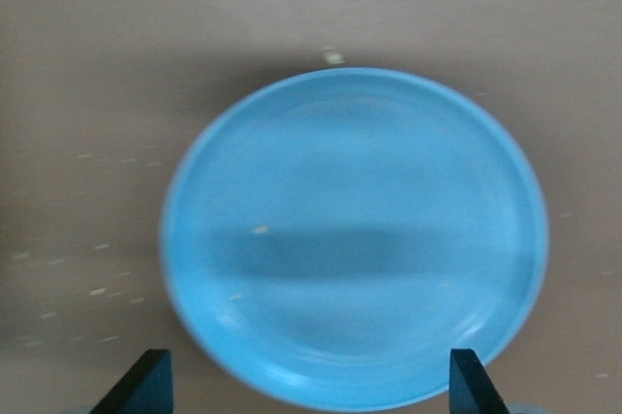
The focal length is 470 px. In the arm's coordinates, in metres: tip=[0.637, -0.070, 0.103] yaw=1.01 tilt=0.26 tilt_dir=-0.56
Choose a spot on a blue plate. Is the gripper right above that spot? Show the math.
Blue plate: at (356, 214)
Going straight down, the gripper lands at: (323, 228)
Offset right in the picture ≈ 0.018 m
Offset up in the picture ≈ 0.008 m
Picture right, in the arm's axes = (cos(yaw), sin(yaw)) = (cos(1.01), sin(1.01)) = (0.532, 0.847)
Picture up, in the arm's axes = (-sin(yaw), cos(yaw)) = (-0.847, 0.532)
Move = offset right * picture right + offset up * picture up = 0.018 * (0.532, 0.847) + 0.008 * (-0.847, 0.532) = (0.003, 0.020) m
Target = tip + move = (0.637, -0.070) + (0.003, 0.020) = (0.640, -0.050) m
Distance to move = sqrt(0.003^2 + 0.020^2) = 0.02022 m
Lined up (within 0.02 m)? 0.02022 >= 0.02, so no
